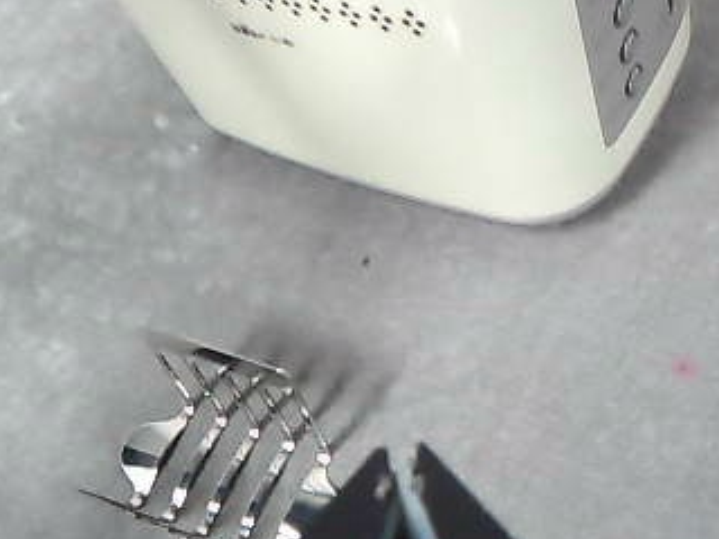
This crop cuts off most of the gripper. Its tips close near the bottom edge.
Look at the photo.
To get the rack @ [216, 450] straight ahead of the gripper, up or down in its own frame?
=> Down
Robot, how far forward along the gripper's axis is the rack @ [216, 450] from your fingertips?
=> Around 29.2 centimeters
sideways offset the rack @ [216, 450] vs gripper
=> 8.4 centimeters to the left
